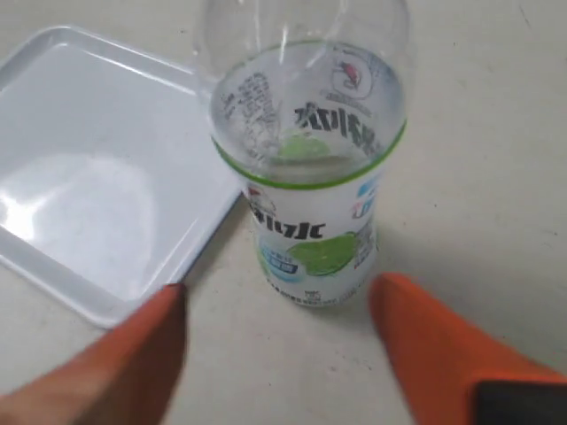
Camera-to-point at <202, 372> range? Give it in centimetres. Number only.
=> 25.6
Tell me: the tray near <53, 239> or the bottle near <310, 177>, which is nearer the camera?
=> bottle
From where this photo was taken, how far away is the point at <162, 276>? Give it in centimetres. Number only.
=> 28.6
Tell me how far it is between the tray near <53, 239> and the bottle near <310, 177>. Give it in centimetres. Number only.
=> 23.6
